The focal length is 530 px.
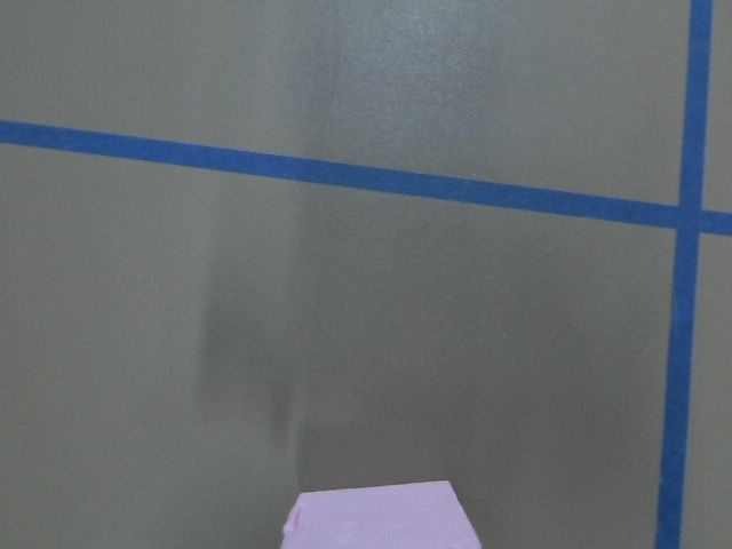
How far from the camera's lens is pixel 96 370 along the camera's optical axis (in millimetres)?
217

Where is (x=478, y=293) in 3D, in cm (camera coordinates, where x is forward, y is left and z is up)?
(22.1, -4.7, -0.9)

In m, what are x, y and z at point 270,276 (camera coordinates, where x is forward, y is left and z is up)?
(0.221, 0.040, -0.002)

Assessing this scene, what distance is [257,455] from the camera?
0.214 metres

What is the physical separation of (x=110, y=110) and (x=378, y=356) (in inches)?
6.17

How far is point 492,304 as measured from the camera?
8.69 inches

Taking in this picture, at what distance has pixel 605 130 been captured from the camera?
0.228 m

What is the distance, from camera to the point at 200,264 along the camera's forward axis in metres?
0.222

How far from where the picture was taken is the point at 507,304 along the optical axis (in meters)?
0.221

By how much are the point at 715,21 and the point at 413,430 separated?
0.736ft

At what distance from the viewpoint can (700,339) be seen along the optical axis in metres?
0.220

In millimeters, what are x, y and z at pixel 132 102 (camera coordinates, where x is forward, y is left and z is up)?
(229, 102, 74)

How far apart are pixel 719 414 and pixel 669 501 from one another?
0.136 ft

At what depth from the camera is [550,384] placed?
8.56 inches

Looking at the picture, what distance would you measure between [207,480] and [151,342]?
6.1cm

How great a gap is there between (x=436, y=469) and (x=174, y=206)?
154mm

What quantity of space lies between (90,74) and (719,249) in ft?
0.924

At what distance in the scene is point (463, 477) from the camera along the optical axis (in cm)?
21.4
